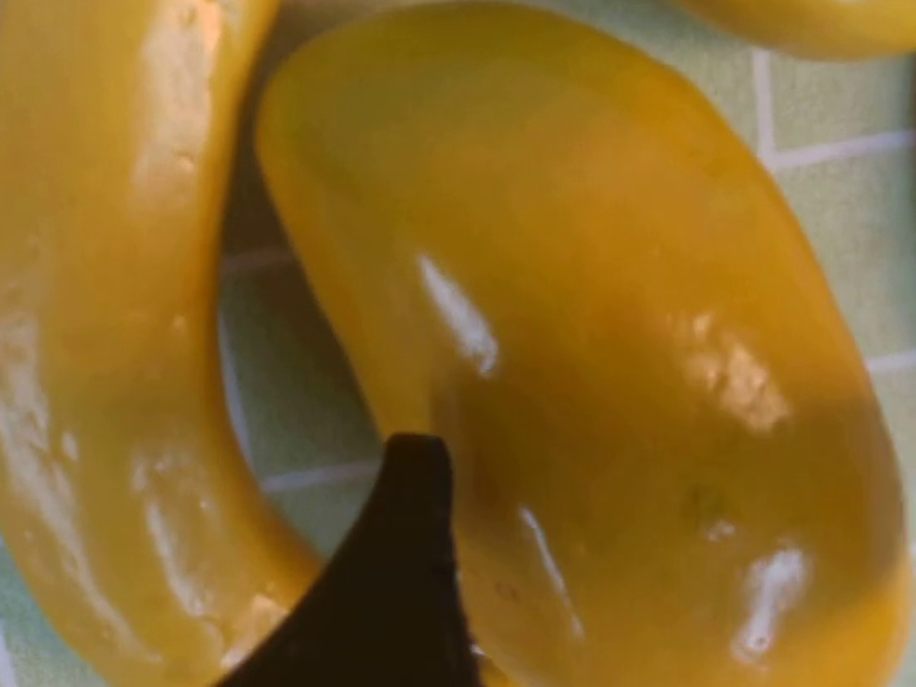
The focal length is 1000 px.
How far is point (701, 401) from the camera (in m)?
0.11
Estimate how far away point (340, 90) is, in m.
0.12
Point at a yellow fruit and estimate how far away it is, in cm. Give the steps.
Pixel: (568, 282)
Edge pixels: (442, 435), (815, 261)
Size in pixels = sqrt((815 - 442)^2 + (435 - 261)^2) = 412 px
Physical size ≈ 5.1 cm
Depth = focal length * physical size / size in pixels = 1000 * 5.1 / 412 = 12.4 cm
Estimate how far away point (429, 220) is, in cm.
11.6
